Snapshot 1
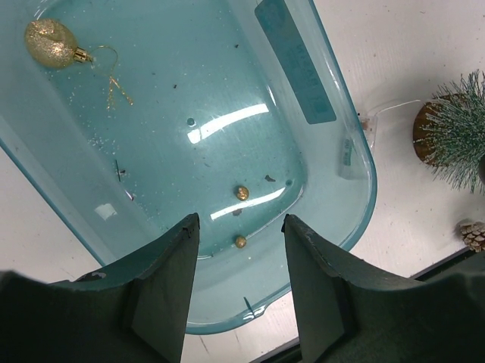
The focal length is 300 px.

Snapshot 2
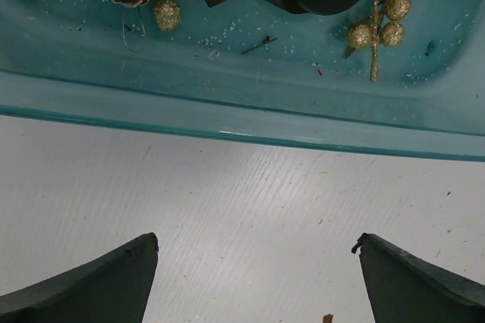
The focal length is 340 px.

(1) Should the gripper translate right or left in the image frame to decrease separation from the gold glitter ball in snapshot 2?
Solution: left
